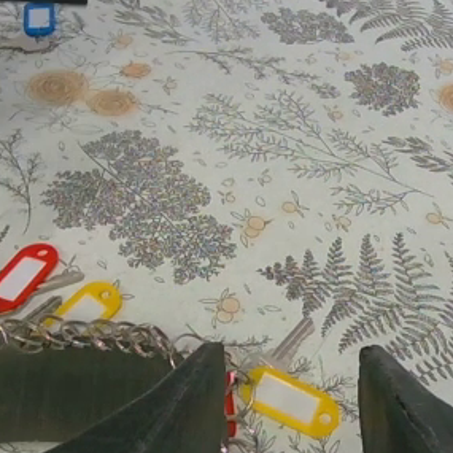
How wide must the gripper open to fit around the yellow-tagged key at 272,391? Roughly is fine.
That'd be about 2 cm.
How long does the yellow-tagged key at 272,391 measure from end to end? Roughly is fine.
Roughly 5 cm at its longest.
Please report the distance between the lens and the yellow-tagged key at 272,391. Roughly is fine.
I'd estimate 30 cm.
